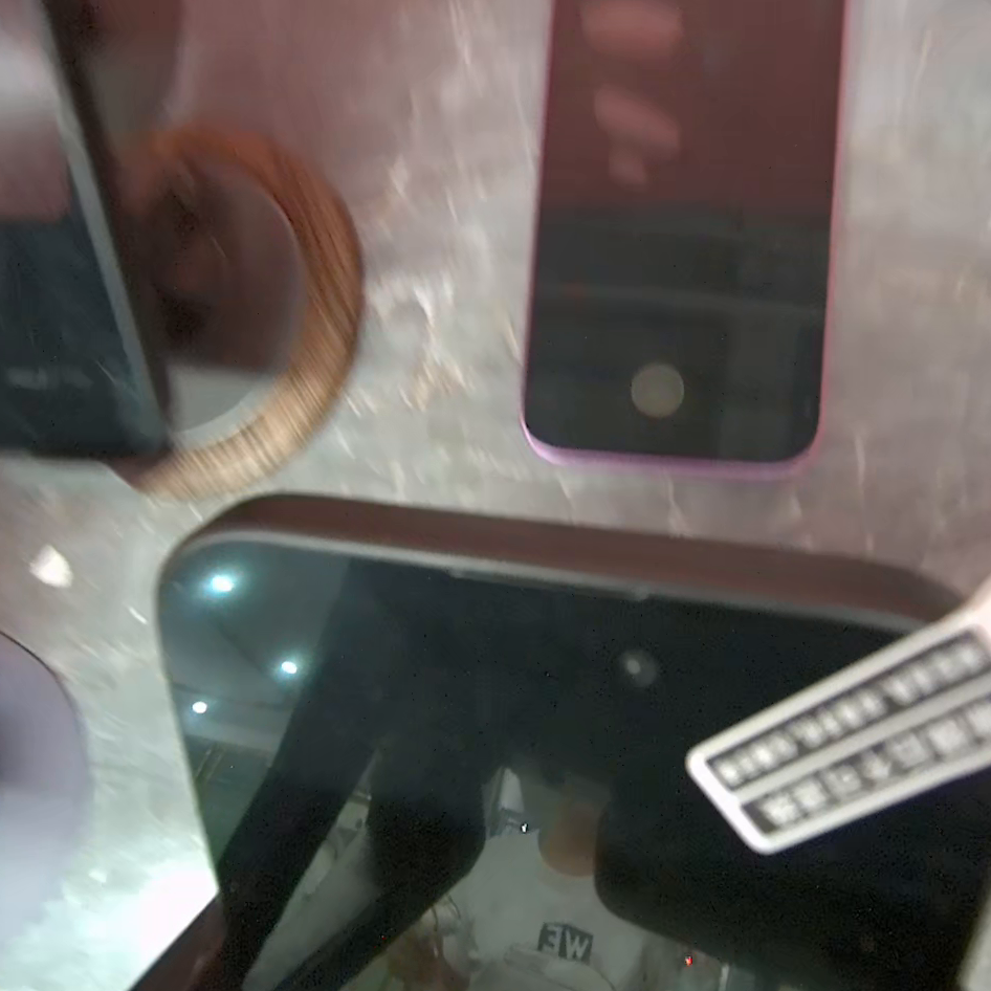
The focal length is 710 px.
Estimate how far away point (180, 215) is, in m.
0.17
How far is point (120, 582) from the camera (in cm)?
18.8
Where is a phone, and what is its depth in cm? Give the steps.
Pixel: (684, 229)
Edge pixels: (540, 166), (835, 186)
Apparent span = √((835 − 540)² + (186 − 166)²) = 296 px
Actual span ≈ 6.9 cm
Depth = focal length × actual span / apparent span = 710 × 6.9 / 296 = 16.6 cm
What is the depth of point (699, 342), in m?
0.17
